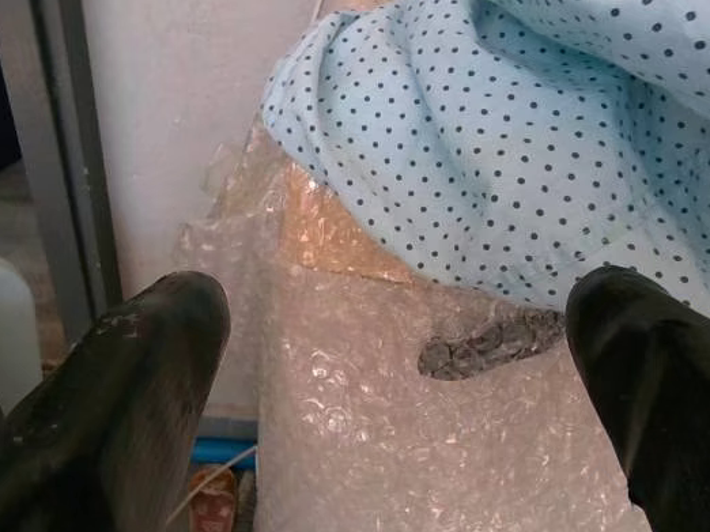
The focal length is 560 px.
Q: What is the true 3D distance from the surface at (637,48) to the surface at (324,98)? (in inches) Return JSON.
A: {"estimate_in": 3.5}
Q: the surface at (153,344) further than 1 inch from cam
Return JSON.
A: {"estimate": true}
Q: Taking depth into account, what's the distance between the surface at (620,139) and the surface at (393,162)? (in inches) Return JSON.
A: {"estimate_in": 2.4}
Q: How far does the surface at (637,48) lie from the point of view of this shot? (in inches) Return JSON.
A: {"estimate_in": 5.0}
